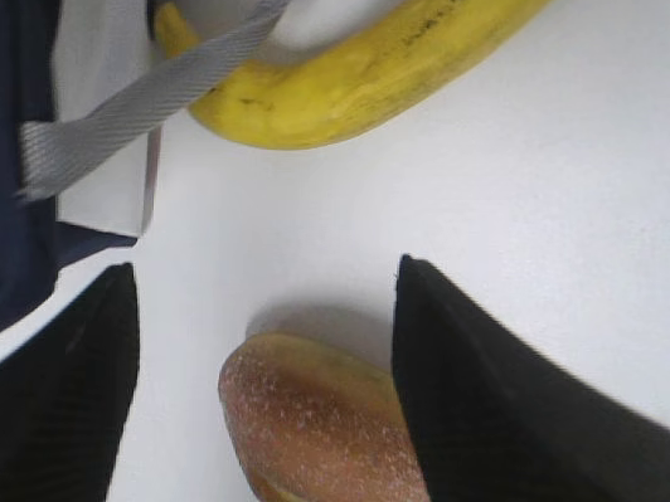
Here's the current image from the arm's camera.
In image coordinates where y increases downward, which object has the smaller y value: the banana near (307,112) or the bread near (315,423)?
The banana.

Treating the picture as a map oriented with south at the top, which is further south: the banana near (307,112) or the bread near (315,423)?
The banana.

